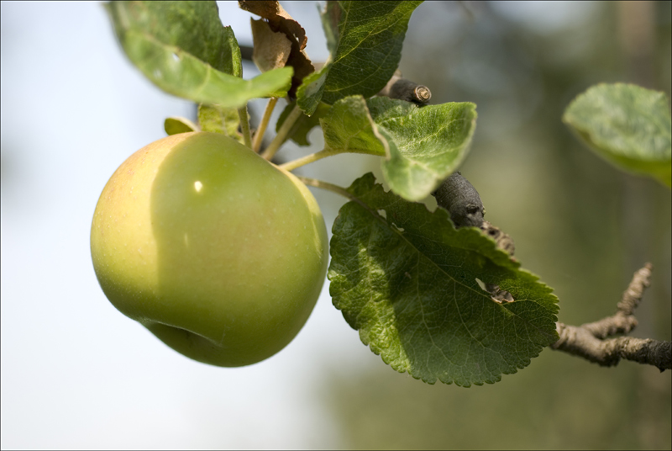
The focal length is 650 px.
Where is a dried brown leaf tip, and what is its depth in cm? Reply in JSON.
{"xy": [269, 46], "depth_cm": 19.3}
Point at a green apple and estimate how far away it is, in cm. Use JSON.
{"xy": [210, 248], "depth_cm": 16.2}
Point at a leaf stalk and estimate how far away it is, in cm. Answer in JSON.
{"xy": [282, 133], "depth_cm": 21.2}
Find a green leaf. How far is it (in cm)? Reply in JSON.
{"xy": [433, 291], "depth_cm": 18.4}
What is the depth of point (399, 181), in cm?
14.1
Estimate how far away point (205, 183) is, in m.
0.165
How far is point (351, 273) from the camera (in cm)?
18.3
